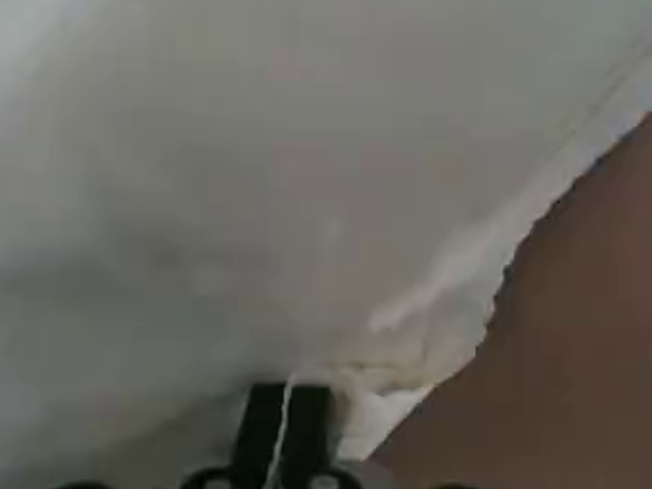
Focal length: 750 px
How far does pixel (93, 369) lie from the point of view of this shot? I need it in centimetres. 14.8 cm
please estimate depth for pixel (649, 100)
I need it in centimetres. 14.8 cm
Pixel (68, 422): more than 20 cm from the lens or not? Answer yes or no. No
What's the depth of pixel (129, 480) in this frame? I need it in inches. 6.5 in
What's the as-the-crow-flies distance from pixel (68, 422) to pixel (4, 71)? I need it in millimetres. 72 mm
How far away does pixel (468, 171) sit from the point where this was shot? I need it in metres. 0.147 m
